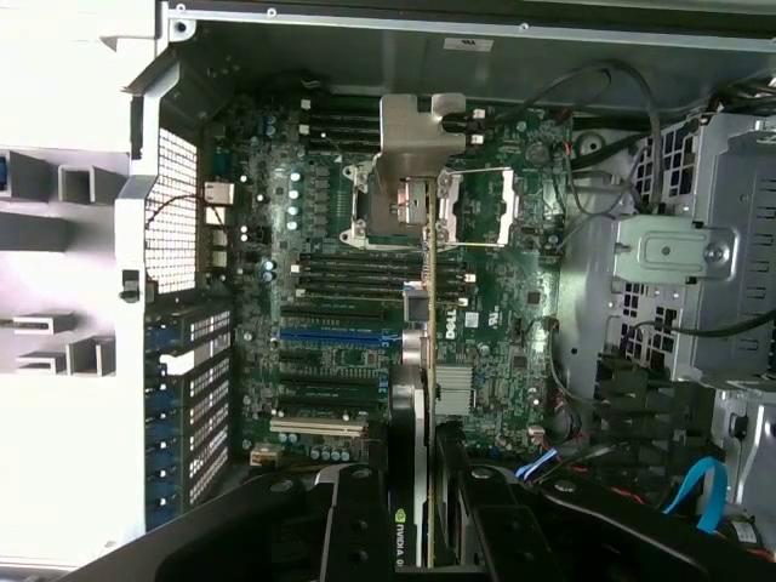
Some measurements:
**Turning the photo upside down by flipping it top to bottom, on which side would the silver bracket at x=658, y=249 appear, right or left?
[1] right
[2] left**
1

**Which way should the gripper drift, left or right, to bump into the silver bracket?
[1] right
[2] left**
1

